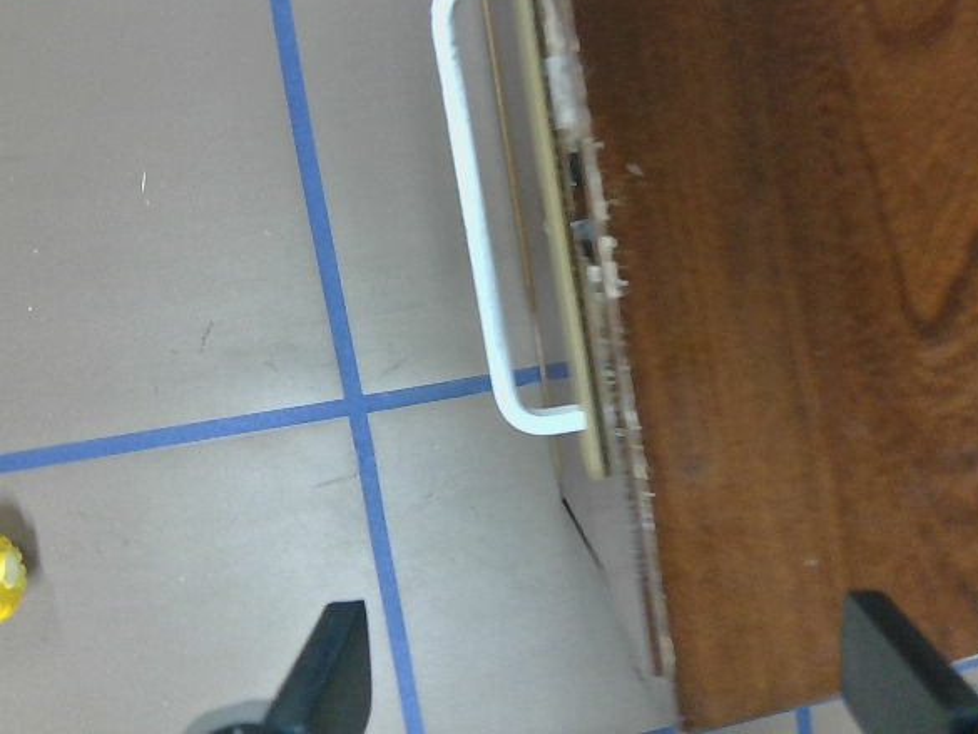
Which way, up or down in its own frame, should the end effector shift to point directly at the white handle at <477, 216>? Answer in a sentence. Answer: In the gripper frame, pointing straight at the white handle at <477, 216> requires the gripper to move up.
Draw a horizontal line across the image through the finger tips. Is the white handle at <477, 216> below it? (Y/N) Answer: N.
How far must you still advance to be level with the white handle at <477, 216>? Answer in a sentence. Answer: Along where the gripper points, the separation between its tips and the white handle at <477, 216> is 13.8 centimetres.
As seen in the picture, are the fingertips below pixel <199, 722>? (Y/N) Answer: N.
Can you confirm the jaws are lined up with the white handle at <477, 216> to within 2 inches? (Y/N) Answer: N
